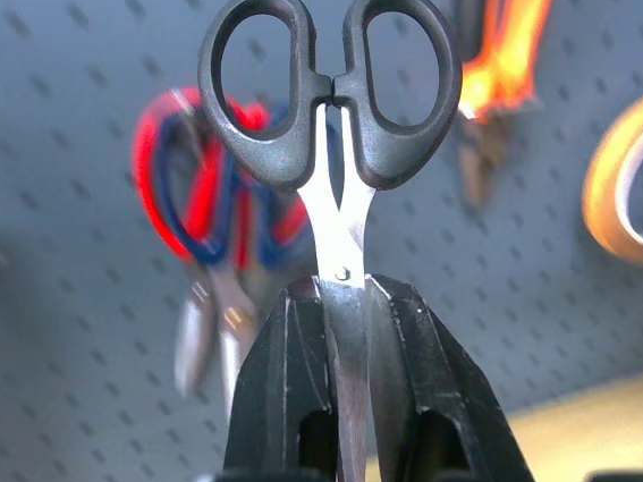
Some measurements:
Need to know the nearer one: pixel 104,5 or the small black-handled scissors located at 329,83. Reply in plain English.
The small black-handled scissors located at 329,83 is closer.
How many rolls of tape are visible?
There is one roll of tape.
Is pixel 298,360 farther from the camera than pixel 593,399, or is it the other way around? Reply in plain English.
Pixel 593,399, by depth.
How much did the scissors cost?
The photo can't show that.
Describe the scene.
A dark gripper holds a pair of scissors by the blades, with the grey-black handles pointing up. Behind it is a blurry grey pegboard with red and blue handled tools, an orange-handled tool and a roll of orange tape. A pale tan surface shows at the lower right.
